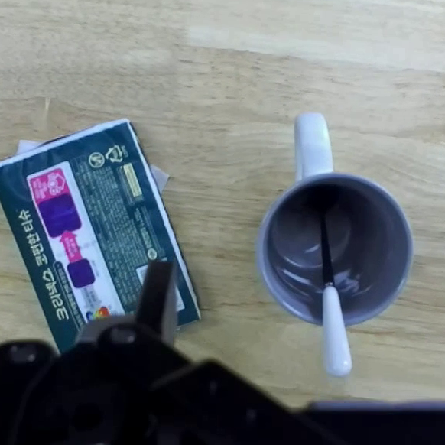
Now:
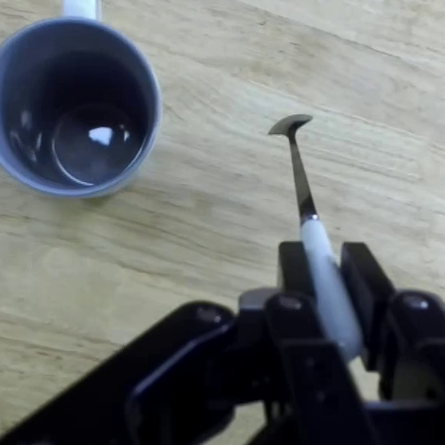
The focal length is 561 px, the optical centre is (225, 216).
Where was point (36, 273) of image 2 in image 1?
[277, 349]
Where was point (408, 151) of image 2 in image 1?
out of view
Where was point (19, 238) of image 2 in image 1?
[258, 321]
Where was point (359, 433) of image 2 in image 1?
on the gripper
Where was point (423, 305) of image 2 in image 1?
on the gripper
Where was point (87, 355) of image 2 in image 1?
hidden
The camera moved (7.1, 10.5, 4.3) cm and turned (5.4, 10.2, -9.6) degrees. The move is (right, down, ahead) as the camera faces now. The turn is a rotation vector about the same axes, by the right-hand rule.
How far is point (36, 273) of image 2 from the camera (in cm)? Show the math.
Same point in image 1: (277, 349)
Lens distortion: small
With the camera's turn undone = (277, 349) rotated by (-5.4, -10.2, 9.6) degrees = (149, 405)
Parallax in y = 405 - 273 = 132 px
Pixels from centre = 405 - 216 = 189 px
Depth = (focal length · move down - pixels from centre · move ahead) / parallax = (561 · 10.5 - 189 · 4.3) / 132 = (5890.5 - 812.7) / 132 = 5077.8 / 132 = 38.5 cm
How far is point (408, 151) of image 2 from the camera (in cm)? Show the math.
Same point in image 1: out of view, so can't triangulate
Estimated depth ≈ 41.7 cm
